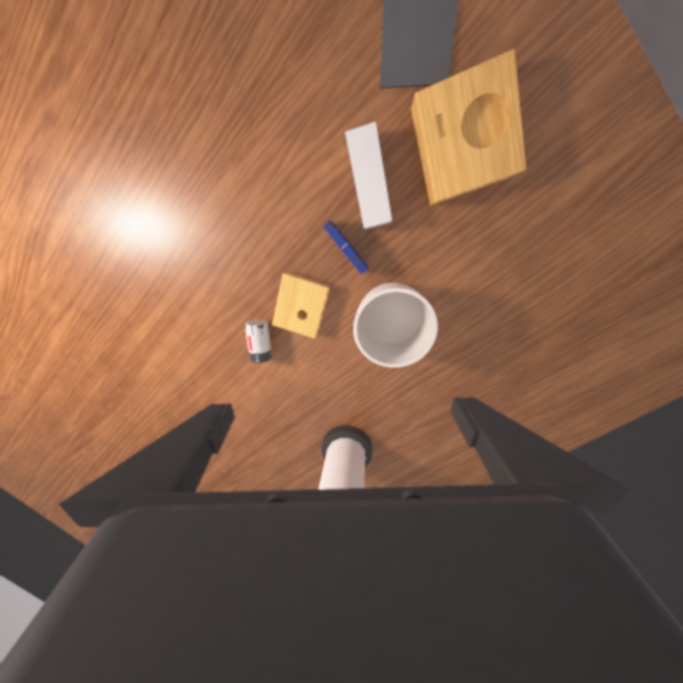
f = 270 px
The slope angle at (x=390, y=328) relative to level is 0 deg.
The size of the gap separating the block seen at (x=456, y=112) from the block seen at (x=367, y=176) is 4.5 cm.
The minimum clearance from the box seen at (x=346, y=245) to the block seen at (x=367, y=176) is 2.7 cm.
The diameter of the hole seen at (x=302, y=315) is 1.6 cm.
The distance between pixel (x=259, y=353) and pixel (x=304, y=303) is 10.4 cm.
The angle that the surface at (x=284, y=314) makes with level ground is 0 deg.
